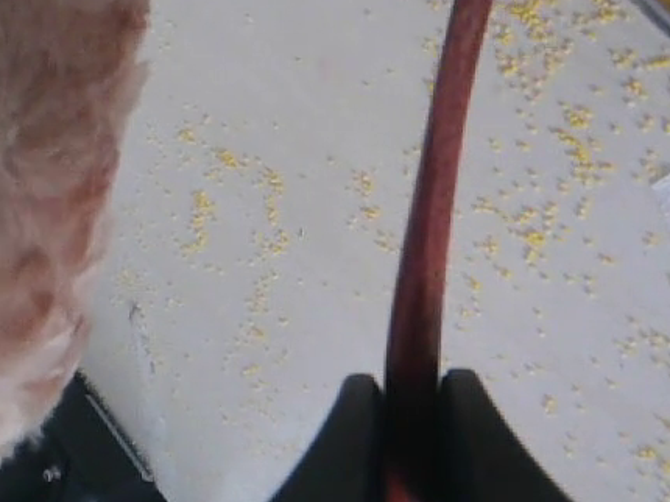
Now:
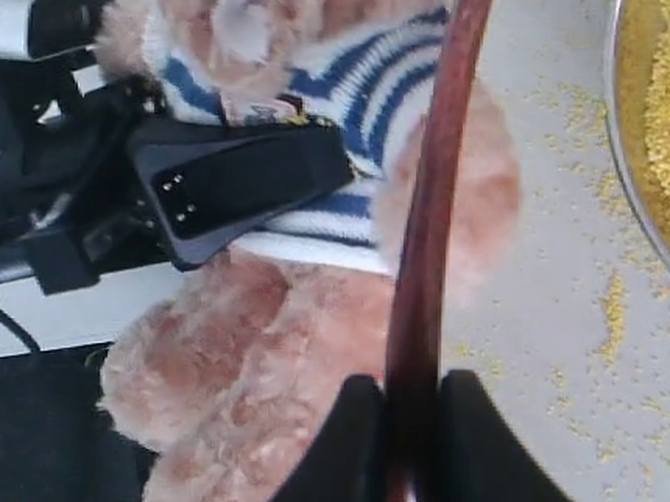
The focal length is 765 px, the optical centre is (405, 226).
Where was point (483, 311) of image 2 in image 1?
[258, 105]
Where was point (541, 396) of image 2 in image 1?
[339, 208]
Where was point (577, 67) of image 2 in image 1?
out of view
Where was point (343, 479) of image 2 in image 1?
on the gripper
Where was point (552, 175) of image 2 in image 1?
out of view
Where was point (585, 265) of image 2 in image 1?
[404, 36]
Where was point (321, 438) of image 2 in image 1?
on the gripper
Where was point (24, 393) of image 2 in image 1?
out of view
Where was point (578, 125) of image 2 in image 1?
out of view
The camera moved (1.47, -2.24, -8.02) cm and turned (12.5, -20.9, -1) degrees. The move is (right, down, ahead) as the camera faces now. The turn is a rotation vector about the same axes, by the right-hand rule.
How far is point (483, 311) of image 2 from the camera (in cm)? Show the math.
Match in image 1: (258, 105)
Lens distortion: small
Corrected for the turn = (258, 105) rotated by (-12.5, 20.9, 1) degrees = (542, 275)
Shift in x = 542 - 483 = 59 px
Pixels from centre = 542 - 405 = 137 px
Depth = (focal length * move right - pixels from centre * move ahead) / shift = (765 * 1.47 - 137 * (-8.02)) / 59 = (1124.55 - (-1098.74)) / 59 = 2223.29 / 59 = 37.7 cm
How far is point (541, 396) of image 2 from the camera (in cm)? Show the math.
Match in image 1: (339, 208)
Lens distortion: small
Corrected for the turn = (339, 208) rotated by (-12.5, 20.9, 1) degrees = (625, 383)
Shift in x = 625 - 541 = 84 px
Pixels from centre = 625 - 405 = 220 px
Depth = (focal length * move right - pixels from centre * move ahead) / shift = (765 * 1.47 - 220 * (-8.02)) / 84 = (1124.55 - (-1764.4)) / 84 = 2888.95 / 84 = 34.4 cm
